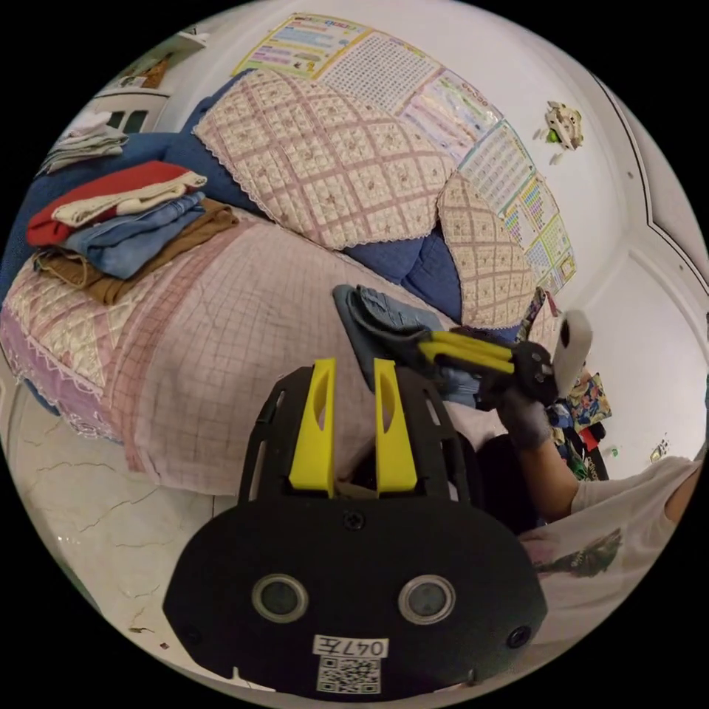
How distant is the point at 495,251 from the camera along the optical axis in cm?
91.3

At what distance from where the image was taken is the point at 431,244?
859 mm

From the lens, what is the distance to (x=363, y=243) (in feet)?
2.35

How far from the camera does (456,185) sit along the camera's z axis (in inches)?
28.72

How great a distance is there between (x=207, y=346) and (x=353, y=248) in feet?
2.20

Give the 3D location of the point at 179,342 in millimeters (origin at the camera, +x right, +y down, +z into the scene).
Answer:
(-229, -23, 210)

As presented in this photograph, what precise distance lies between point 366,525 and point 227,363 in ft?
0.87

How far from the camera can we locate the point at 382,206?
654 millimetres

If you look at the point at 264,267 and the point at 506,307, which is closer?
the point at 264,267

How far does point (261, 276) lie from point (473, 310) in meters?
1.07

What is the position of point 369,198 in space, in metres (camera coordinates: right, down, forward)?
(0.049, -0.589, 0.624)

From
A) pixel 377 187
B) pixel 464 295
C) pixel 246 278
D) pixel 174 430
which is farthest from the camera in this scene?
pixel 464 295

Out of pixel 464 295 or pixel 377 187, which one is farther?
pixel 464 295

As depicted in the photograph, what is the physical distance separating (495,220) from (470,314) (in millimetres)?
567

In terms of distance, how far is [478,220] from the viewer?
814 millimetres

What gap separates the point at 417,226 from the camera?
2.456ft

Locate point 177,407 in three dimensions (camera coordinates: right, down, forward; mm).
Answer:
(-205, 54, 183)

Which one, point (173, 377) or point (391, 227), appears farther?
point (391, 227)

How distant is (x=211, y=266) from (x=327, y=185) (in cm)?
51.1

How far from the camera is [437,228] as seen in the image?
836 millimetres

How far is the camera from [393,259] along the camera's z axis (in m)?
0.81

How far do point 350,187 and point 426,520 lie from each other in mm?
843

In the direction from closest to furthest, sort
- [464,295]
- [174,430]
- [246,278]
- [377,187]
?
1. [174,430]
2. [246,278]
3. [377,187]
4. [464,295]
